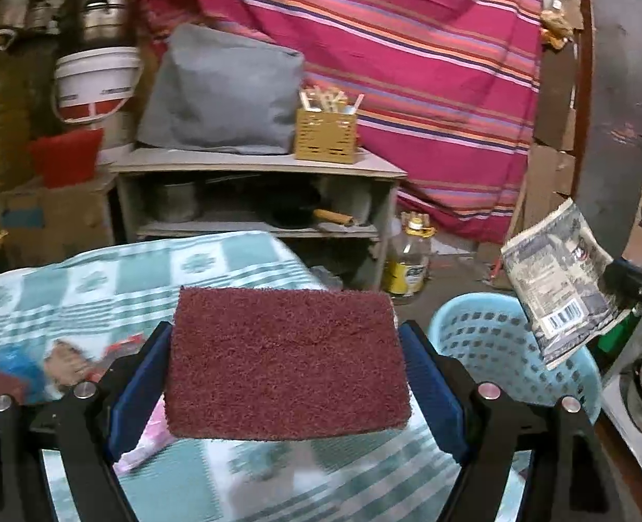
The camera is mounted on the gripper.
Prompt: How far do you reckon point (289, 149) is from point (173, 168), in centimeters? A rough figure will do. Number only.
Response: 31

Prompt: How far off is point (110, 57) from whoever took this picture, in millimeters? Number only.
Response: 642

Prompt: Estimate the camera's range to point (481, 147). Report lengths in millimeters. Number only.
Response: 1257

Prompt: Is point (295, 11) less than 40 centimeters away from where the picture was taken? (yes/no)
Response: no

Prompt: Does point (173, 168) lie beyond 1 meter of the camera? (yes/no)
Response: no

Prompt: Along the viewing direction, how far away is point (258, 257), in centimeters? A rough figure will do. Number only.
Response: 47

